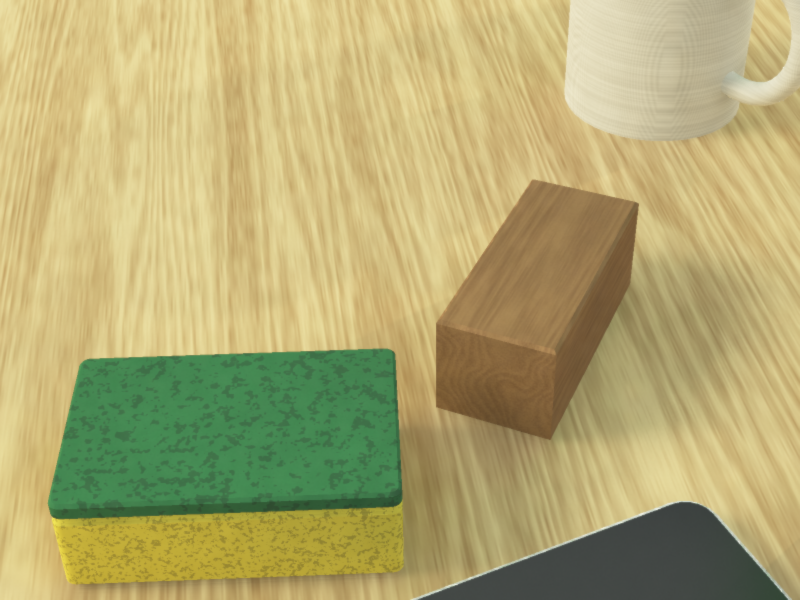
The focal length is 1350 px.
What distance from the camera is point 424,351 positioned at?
0.476m

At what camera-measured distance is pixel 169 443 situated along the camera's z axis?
39.2 centimetres

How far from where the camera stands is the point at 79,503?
374 mm

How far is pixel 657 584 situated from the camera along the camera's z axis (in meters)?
0.381

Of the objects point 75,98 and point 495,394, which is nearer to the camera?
point 495,394

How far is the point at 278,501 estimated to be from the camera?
1.229ft

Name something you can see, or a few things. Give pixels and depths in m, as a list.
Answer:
- block (535, 308): 0.433 m

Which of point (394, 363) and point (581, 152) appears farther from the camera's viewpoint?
point (581, 152)

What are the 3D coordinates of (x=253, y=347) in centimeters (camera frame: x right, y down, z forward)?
(-5.2, 1.7, 47.9)

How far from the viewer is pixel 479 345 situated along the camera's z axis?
427 mm

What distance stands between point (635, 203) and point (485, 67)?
0.183 m

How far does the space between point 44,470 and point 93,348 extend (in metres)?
0.061

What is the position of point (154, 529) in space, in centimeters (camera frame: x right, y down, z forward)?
(-6.9, 6.4, 38.0)

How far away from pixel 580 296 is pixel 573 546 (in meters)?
0.086

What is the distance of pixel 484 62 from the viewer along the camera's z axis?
644 mm

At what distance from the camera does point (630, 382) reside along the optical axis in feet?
1.514

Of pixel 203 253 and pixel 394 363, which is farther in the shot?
pixel 203 253
